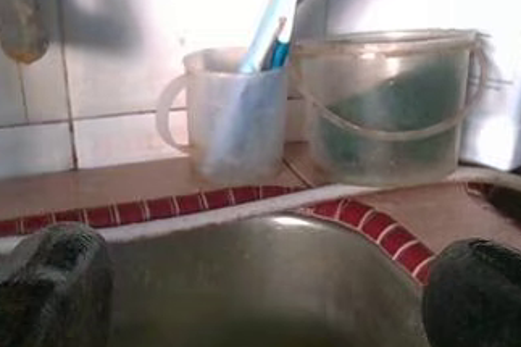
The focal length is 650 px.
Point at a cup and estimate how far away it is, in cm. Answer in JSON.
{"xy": [233, 110], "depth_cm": 41.8}
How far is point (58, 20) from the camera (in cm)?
42.2
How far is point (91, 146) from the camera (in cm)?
46.5
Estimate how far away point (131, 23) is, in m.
0.438
